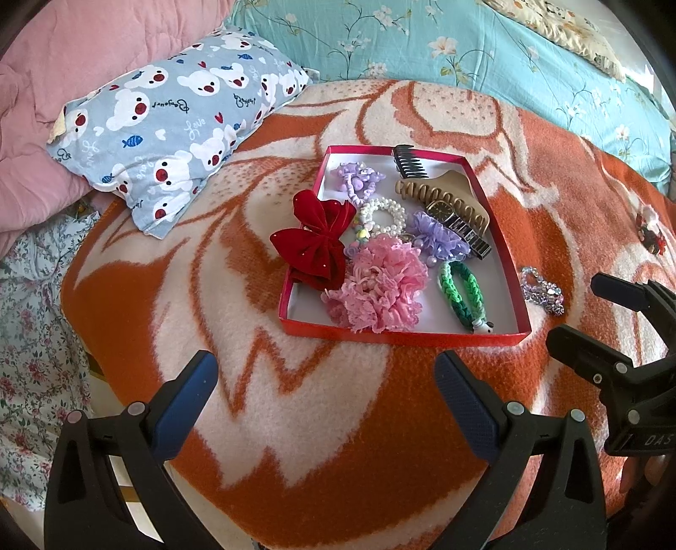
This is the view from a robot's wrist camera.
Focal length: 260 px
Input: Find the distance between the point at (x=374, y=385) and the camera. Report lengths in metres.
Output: 0.179 metres
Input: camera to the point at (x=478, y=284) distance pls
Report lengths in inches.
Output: 8.6 inches
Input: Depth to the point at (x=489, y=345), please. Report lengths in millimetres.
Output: 183 millimetres
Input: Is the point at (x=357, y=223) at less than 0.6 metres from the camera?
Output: Yes
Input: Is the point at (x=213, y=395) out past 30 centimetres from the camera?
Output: No
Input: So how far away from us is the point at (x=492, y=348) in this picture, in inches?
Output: 7.4 inches
